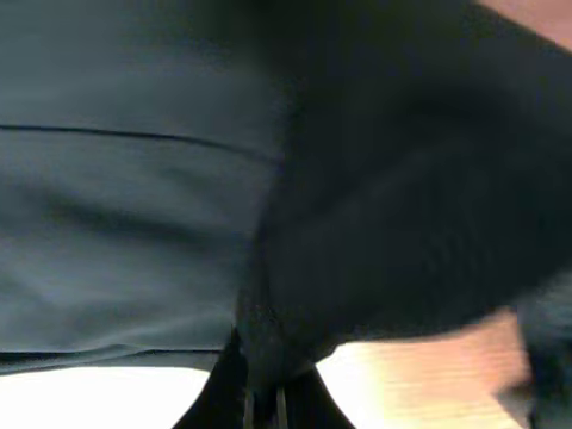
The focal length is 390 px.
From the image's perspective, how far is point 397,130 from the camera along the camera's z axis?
4.61 inches

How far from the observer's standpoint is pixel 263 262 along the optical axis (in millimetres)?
145

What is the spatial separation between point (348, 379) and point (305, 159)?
11.9 cm

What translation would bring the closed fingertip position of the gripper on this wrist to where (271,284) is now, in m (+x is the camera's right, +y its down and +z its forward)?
(-0.001, -0.007, 0.055)

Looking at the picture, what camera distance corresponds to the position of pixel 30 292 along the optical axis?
14.6cm

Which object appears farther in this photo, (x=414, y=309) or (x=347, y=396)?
(x=347, y=396)

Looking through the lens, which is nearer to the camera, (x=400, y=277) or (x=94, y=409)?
(x=400, y=277)

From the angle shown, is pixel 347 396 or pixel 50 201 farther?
pixel 347 396

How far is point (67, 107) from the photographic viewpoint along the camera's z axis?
110mm

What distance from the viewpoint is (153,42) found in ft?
0.328

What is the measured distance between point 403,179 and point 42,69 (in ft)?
0.366

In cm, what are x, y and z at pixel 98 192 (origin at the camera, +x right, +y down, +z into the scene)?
(-6.3, -0.7, 12.6)

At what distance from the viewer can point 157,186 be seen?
0.413 ft

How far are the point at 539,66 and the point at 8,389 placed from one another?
254 mm

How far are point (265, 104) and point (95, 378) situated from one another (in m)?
0.156

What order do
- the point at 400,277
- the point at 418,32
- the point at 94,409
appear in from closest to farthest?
the point at 418,32
the point at 400,277
the point at 94,409

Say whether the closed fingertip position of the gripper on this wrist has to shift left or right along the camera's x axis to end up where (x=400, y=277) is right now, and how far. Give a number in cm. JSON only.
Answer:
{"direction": "right", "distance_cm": 4.9}

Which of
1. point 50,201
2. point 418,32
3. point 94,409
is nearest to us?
point 418,32

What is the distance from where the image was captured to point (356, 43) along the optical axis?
0.102m

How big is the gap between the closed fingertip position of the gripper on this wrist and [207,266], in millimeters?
56

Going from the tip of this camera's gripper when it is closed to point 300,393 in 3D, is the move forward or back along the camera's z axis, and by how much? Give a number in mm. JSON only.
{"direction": "back", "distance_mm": 33}

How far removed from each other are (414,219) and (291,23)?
0.075 metres

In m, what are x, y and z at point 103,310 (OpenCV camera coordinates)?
(-0.073, 0.038, 0.150)

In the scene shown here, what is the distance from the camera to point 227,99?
11.0 cm

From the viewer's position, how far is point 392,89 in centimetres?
11.0

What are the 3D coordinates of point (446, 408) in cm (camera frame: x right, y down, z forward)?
(8.1, 9.8, 20.0)

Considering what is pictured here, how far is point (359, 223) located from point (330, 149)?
0.098 ft
